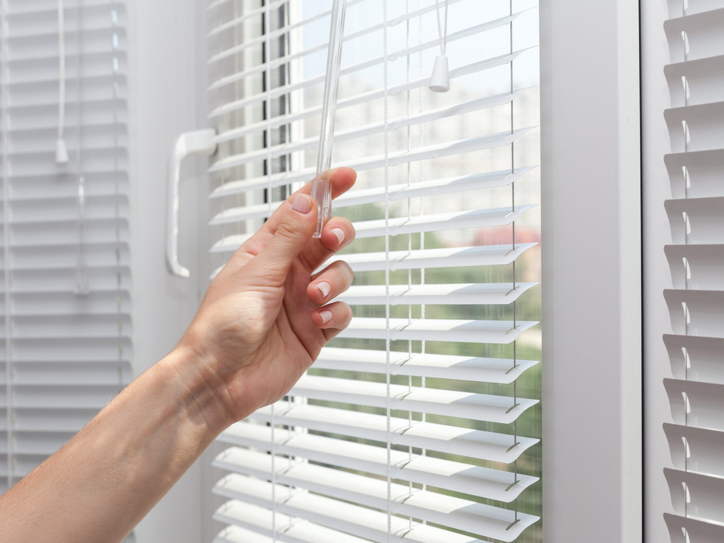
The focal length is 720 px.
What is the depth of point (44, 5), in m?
0.647
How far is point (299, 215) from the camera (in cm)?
40.0
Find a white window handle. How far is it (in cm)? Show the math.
Position in the image: (177, 157)
Opposite edges: (168, 268), (194, 131)
Size in the image = sqrt((194 - 168)^2 + (268 - 131)^2) = 139 px
Real size: about 12.0 cm
Distance = focal length * real size / size in the image = 720 * 12.0 / 139 = 62.2 cm
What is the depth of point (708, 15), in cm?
34.7
